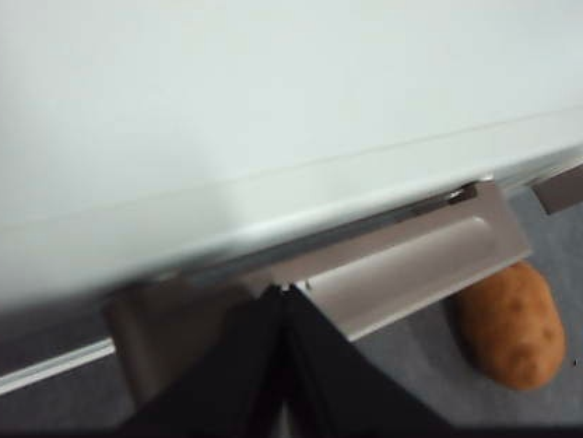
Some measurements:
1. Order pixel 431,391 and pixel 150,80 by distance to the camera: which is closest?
pixel 150,80
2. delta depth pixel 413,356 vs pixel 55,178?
31.1cm
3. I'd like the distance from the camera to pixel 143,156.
11.9cm
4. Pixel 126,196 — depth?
11.5cm
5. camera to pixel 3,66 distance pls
11.0cm
